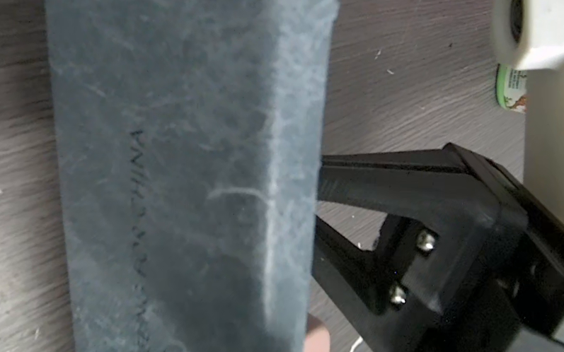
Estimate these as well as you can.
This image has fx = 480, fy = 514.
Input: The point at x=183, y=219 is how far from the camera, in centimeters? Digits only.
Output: 9
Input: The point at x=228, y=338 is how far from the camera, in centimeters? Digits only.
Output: 9
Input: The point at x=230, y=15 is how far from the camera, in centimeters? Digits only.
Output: 7
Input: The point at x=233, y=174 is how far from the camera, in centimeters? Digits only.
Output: 8
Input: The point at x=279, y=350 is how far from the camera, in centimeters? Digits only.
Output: 9
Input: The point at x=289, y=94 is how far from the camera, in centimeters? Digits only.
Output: 8
